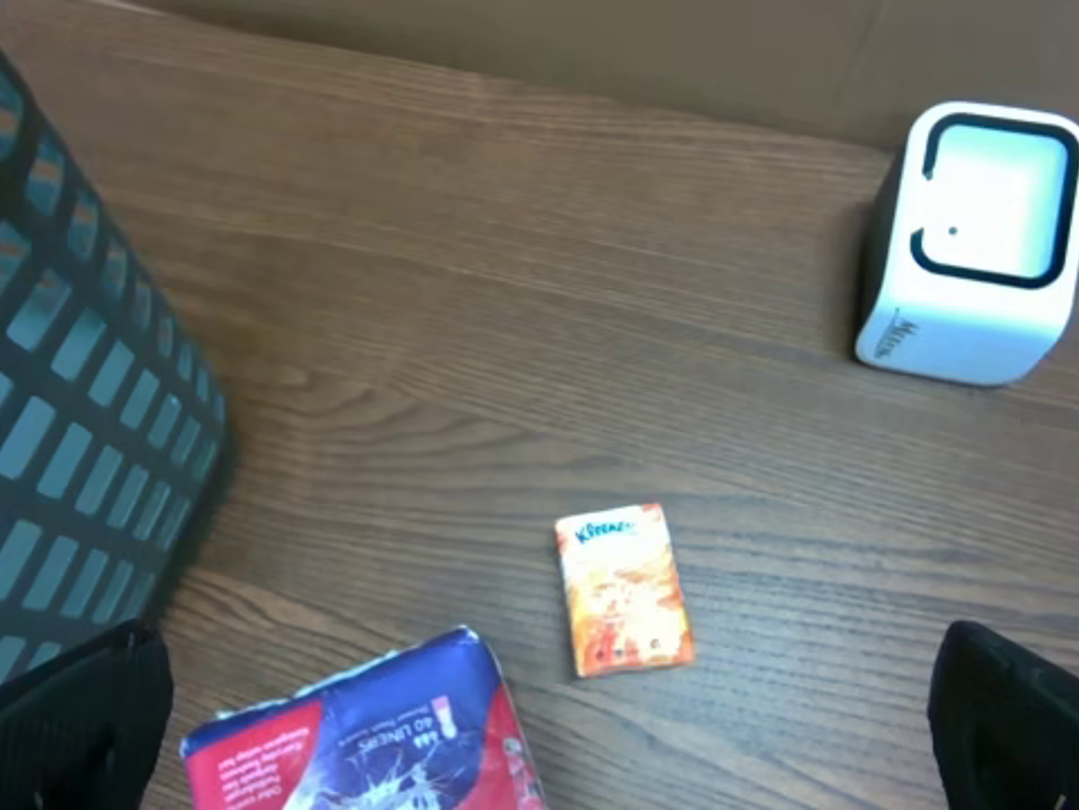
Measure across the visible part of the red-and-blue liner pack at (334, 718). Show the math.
Real size ≈ 12.5 cm
Endpoints: (221, 718), (515, 718)
Apparent size = 515 − 221 = 294 px
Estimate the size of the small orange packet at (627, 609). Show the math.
Real size ≈ 7.2 cm
Endpoints: (612, 509), (636, 667)
Apparent size = √((636 − 612)² + (667 − 509)²) = 160 px
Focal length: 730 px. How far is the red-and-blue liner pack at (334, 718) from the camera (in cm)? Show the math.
Distance = focal length × real size / apparent size = 730 × 12.5 / 294 = 31.0 cm
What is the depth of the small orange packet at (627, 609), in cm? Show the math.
Distance = focal length × real size / apparent size = 730 × 7.2 / 160 = 32.9 cm
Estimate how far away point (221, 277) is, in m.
0.461
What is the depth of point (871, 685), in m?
0.343
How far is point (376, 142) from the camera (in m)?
0.501
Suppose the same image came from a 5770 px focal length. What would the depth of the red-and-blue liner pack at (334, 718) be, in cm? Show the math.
Distance = focal length × real size / apparent size = 5770 × 12.5 / 294 = 245.3 cm
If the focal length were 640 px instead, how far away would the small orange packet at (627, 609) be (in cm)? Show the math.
Distance = focal length × real size / apparent size = 640 × 7.2 / 160 = 28.8 cm
